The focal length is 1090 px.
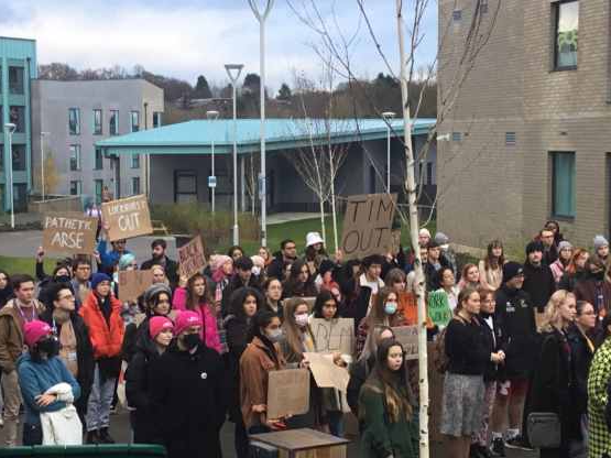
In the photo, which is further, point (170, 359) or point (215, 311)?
point (215, 311)

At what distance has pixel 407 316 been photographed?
37.2 feet

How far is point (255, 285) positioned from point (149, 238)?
38.7m

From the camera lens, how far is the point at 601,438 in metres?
8.05

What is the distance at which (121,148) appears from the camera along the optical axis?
55.0 meters

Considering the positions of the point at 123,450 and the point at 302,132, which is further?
the point at 302,132

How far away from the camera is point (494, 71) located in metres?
28.4

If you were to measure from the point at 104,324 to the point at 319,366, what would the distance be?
9.19 ft

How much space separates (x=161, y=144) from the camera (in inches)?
2140

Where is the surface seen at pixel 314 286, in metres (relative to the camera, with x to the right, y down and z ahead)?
(0.11, 0.69, 13.10)

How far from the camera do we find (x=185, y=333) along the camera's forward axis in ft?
28.6

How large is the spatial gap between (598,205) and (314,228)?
2711 cm

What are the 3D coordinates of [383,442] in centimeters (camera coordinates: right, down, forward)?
(60, 165, 844)

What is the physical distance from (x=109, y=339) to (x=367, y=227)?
10.7 ft

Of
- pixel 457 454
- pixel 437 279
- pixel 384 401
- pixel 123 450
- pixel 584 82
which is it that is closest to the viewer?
pixel 123 450

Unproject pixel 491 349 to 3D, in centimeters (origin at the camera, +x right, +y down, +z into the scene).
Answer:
(176, 114, 1034)

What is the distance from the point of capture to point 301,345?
9831 millimetres

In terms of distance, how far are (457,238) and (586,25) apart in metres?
9.00

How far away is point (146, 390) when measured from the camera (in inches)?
351

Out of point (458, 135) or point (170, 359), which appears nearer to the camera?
point (170, 359)

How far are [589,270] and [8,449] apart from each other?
8.74 meters

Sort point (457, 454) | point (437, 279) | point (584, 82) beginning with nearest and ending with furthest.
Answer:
1. point (457, 454)
2. point (437, 279)
3. point (584, 82)

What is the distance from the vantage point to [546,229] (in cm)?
1572
